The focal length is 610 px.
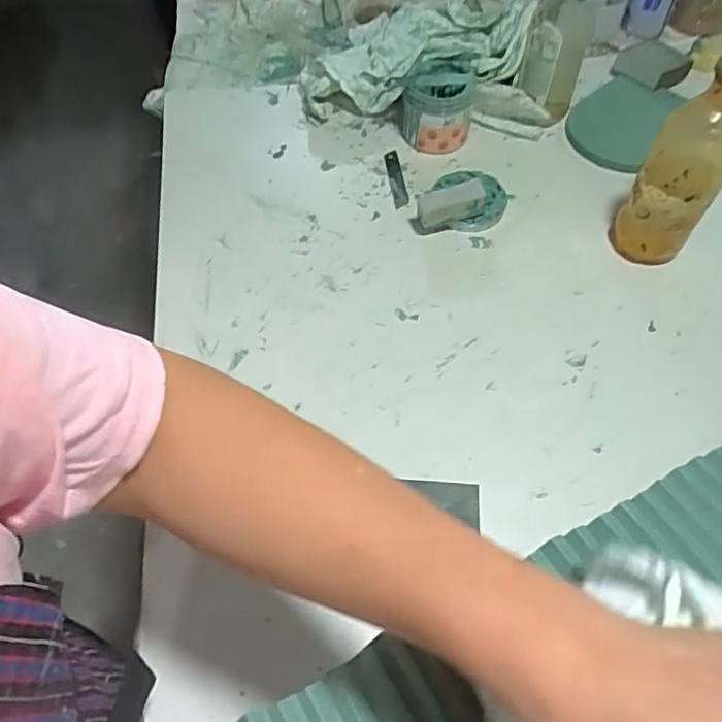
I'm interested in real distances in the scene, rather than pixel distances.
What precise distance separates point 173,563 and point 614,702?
339 mm

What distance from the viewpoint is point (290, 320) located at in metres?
0.593

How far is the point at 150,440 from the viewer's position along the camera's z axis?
259 millimetres

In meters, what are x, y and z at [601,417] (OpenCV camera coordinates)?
(0.212, 0.050, 0.535)

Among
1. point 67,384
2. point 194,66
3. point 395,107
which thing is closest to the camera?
point 67,384

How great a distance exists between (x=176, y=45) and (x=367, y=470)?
2.858 feet

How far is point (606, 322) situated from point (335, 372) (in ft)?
0.882

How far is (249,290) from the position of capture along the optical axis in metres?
0.618

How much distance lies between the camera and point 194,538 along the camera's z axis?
267 mm

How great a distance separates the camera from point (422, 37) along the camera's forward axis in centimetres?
69.1

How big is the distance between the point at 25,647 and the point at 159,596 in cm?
22.6

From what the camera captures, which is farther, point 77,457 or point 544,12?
point 544,12

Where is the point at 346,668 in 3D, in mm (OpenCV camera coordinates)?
(-8, 161, 318)

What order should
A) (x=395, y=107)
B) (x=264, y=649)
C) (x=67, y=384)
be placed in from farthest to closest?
1. (x=395, y=107)
2. (x=264, y=649)
3. (x=67, y=384)

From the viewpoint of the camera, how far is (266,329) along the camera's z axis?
1.914ft

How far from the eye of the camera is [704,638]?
0.693 feet

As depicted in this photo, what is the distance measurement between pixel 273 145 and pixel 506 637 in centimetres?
66.6

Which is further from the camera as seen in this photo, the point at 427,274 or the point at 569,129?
the point at 569,129

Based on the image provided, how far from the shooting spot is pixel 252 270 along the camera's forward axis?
2.120 feet

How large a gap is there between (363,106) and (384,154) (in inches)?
3.23

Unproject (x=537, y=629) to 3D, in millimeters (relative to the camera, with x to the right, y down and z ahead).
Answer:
(61, 92, 208)

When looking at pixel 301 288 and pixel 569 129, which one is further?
pixel 569 129

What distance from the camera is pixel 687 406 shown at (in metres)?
0.534
